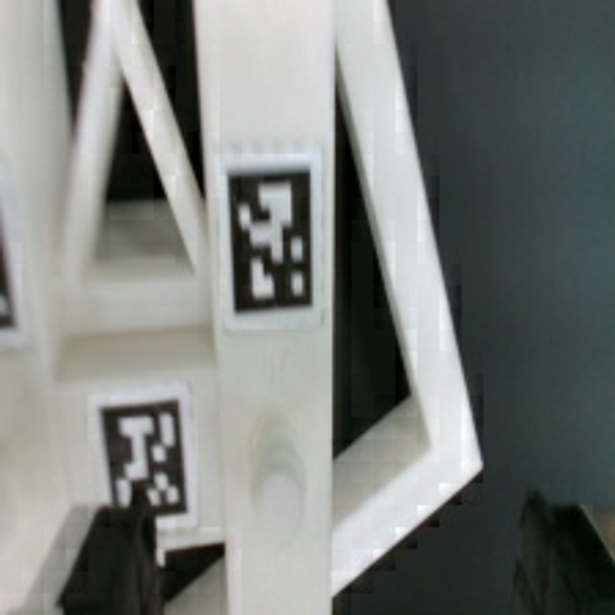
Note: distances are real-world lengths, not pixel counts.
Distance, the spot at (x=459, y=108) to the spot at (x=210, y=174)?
~13.9 centimeters
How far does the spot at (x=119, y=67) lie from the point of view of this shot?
~11.0 centimeters
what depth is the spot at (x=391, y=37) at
~17.0 centimeters
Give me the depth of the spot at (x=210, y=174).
~10.5 centimeters
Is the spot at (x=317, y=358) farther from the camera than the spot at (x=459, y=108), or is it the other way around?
The spot at (x=459, y=108)
